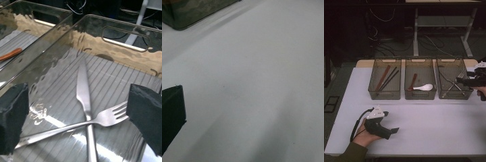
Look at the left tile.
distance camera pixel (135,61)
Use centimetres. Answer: The depth is 28.5cm.
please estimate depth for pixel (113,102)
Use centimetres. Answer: Roughly 23.9cm.
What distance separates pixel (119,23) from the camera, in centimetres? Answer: Approximately 25.5cm.
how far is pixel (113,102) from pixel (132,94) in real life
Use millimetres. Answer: 146mm or so.
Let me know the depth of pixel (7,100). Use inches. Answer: It's roughly 2.7in from the lens.
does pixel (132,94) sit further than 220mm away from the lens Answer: No.
